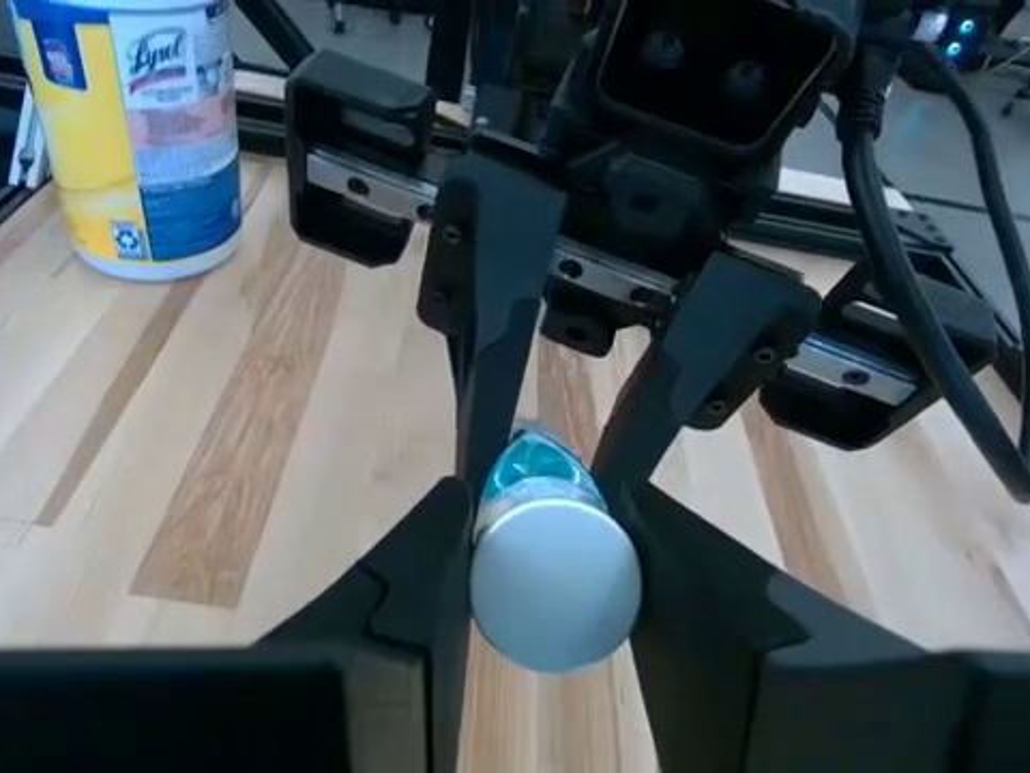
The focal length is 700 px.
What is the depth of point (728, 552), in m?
0.079
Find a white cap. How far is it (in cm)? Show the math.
Pixel: (556, 565)
Edge pixels: (555, 501), (555, 671)
Size in the image = 671 - 501 = 170 px
True size ≈ 2.2 cm
Depth = focal length × true size / size in the image = 700 × 2.2 / 170 = 9.1 cm
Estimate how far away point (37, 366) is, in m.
0.376
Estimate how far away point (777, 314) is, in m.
0.160
